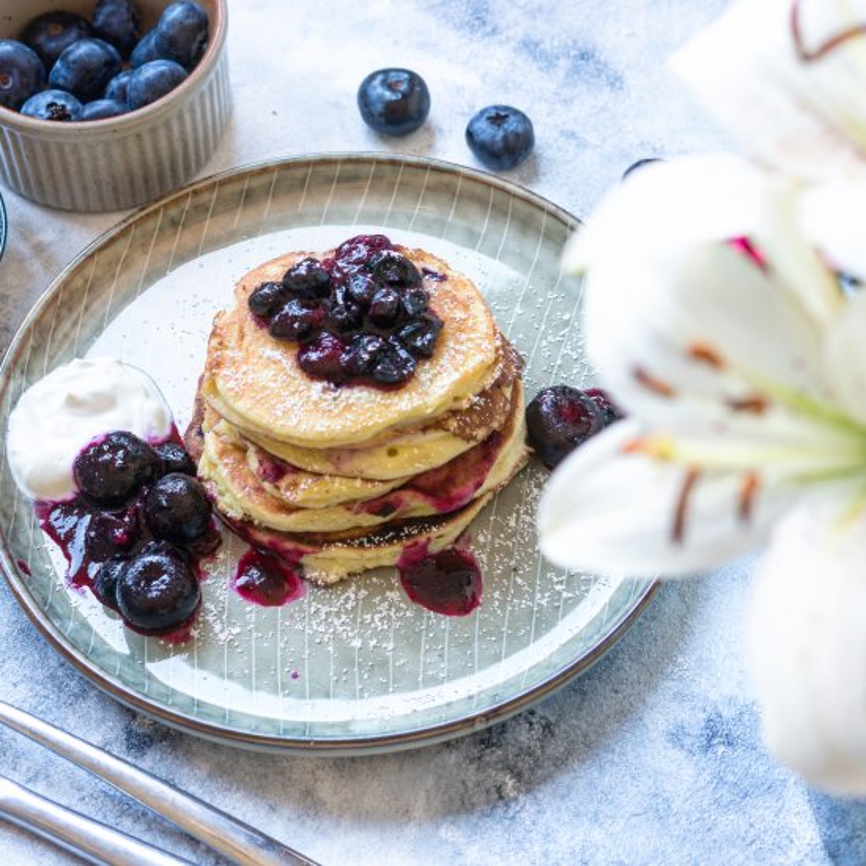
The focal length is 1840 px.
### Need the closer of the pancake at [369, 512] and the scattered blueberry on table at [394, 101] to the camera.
The pancake

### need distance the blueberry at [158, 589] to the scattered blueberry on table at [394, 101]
17.5 centimetres

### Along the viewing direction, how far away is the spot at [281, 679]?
44.2 centimetres

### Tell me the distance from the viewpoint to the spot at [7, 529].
45.9 centimetres

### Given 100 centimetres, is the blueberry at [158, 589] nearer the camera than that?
Yes

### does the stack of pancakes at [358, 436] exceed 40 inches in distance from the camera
No

